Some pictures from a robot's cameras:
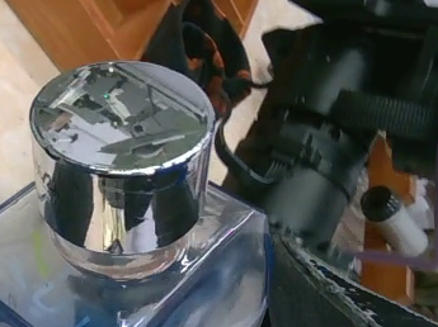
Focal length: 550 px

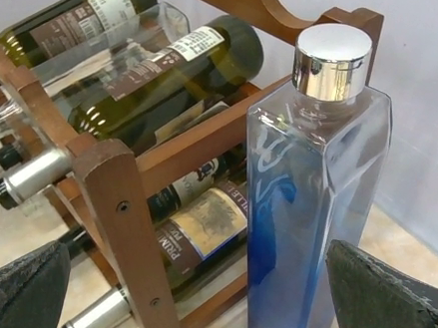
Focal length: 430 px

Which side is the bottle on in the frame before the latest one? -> left
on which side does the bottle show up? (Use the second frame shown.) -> right
